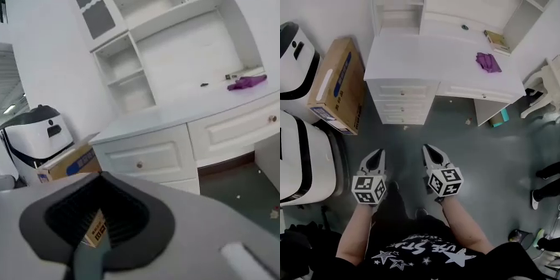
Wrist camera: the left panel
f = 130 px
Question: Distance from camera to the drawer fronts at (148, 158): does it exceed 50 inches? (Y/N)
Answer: N

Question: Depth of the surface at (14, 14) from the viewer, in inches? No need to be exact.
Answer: Roughly 27 inches

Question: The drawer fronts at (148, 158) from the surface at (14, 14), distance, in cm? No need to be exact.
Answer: Roughly 269 centimeters

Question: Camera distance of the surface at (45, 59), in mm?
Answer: Roughly 942 millimeters

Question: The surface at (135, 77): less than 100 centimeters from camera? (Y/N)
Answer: Y

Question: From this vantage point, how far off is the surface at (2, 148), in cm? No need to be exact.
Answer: Roughly 46 centimeters

